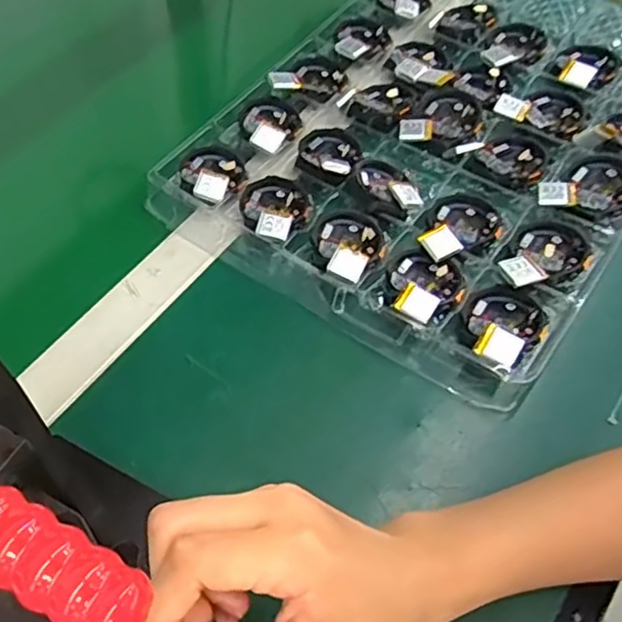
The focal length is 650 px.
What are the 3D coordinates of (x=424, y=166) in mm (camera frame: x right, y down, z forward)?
(83, -108, 516)

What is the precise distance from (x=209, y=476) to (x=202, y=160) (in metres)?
0.243

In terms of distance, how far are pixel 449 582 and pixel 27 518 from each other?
0.174m

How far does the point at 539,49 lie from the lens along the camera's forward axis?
579mm

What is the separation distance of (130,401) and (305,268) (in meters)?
0.143

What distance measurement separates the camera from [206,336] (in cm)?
41.7

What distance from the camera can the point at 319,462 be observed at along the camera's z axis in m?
0.374

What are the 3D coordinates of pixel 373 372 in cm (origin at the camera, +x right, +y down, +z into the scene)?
(3.6, 3.8, 40.1)

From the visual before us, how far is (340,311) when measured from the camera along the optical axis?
1.383 feet

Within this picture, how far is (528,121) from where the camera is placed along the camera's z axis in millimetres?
531

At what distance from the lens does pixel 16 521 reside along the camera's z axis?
15.3 centimetres

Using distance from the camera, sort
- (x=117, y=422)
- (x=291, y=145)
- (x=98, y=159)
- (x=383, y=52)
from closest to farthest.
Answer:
(x=117, y=422) → (x=291, y=145) → (x=383, y=52) → (x=98, y=159)

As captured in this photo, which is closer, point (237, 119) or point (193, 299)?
point (193, 299)

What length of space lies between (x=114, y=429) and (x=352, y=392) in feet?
0.472

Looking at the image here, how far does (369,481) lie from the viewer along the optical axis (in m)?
0.369

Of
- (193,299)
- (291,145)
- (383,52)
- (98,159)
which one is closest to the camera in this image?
(193,299)

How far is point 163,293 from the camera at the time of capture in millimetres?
432

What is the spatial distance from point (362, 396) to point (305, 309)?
0.072 meters

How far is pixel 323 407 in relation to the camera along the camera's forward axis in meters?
0.388

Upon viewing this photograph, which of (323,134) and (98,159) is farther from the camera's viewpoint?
(98,159)

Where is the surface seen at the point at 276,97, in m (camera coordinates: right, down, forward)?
(-0.031, -0.174, 0.545)

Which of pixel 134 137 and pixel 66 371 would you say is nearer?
pixel 66 371

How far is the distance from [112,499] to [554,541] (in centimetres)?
21.4
